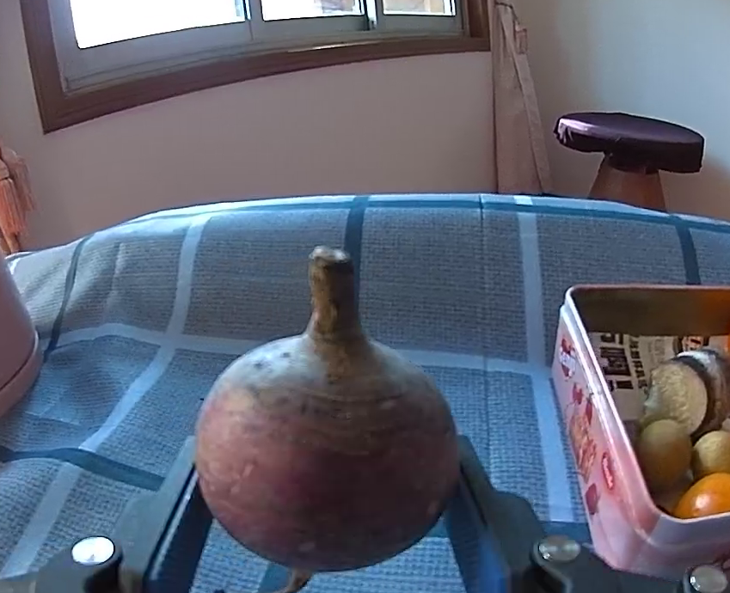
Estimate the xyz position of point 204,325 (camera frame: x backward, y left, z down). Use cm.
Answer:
(-30.4, 9.6, 1.7)

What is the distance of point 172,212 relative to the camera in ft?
1.185

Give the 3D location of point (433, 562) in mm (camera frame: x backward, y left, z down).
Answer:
(-171, -26, 95)

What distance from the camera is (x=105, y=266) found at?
334 mm

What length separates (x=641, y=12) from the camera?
1873 millimetres

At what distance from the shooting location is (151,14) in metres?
1.063

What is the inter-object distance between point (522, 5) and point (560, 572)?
263.6 centimetres

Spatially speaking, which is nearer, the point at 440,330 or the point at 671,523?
the point at 671,523

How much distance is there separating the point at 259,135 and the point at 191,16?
37.0cm

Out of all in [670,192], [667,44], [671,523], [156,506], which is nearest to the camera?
[156,506]

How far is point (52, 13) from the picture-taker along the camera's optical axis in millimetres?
814

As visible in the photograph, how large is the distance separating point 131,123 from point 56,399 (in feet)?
3.045

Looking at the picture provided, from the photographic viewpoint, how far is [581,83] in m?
2.203

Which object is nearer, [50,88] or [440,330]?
[440,330]

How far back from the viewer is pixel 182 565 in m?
0.082

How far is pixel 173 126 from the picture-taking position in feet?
3.622

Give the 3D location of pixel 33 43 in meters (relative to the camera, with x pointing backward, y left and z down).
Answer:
(-0.784, 0.630, -0.502)

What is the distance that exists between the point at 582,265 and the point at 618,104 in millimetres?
2312

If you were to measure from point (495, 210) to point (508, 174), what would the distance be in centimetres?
215.4

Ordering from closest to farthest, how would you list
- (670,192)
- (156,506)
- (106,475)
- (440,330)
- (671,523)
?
(156,506) → (671,523) → (106,475) → (440,330) → (670,192)

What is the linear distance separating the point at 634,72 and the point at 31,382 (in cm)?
251.6

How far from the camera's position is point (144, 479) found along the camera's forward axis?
0.209 m

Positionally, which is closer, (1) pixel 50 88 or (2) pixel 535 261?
(2) pixel 535 261
